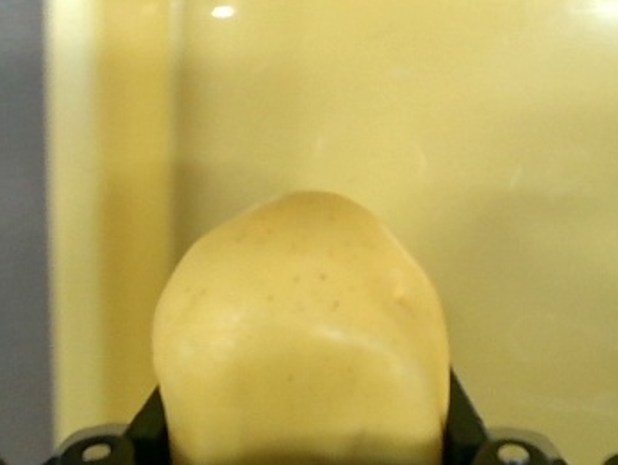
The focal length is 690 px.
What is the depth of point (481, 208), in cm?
21.1
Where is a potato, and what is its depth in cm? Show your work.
Pixel: (300, 344)
Edges: (159, 386), (447, 386)
Size in the image = 447 - 159 = 288 px
Real size ≈ 5.2 cm
Distance = focal length * real size / size in the image = 690 * 5.2 / 288 = 12.5 cm
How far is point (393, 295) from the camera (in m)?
0.127
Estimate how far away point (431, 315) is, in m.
0.132
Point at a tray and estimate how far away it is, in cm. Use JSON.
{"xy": [617, 81], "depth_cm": 20.2}
